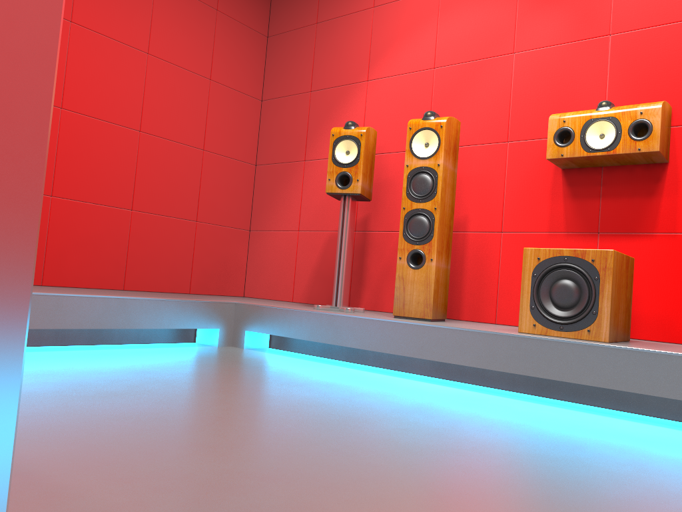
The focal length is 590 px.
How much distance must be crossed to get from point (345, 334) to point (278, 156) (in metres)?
1.95

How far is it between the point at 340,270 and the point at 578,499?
7.13ft

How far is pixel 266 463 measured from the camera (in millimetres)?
1225

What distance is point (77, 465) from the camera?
1.11 metres

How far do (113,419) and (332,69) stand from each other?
3.17m

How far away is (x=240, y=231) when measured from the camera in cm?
439

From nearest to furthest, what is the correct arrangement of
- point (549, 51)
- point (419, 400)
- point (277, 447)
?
point (277, 447), point (419, 400), point (549, 51)

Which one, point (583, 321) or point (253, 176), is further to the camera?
point (253, 176)

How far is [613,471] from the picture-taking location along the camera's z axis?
4.54 feet

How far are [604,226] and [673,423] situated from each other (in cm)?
111

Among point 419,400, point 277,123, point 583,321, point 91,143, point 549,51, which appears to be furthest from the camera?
point 277,123

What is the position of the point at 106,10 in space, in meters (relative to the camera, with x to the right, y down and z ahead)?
(-1.40, -1.46, 3.51)

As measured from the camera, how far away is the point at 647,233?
2.77m

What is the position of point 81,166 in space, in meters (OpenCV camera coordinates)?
(-1.50, -0.52, 3.42)

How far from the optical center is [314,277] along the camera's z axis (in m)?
4.02

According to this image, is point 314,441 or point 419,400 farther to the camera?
point 419,400

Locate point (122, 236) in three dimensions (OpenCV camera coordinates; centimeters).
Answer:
(-135, -12, 364)

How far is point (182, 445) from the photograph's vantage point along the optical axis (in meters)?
1.30

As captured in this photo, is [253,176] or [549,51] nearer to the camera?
[549,51]

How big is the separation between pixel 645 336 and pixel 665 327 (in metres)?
0.10

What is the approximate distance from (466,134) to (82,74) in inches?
88.4

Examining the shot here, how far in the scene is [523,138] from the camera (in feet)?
10.5

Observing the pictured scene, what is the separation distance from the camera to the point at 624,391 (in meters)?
2.23
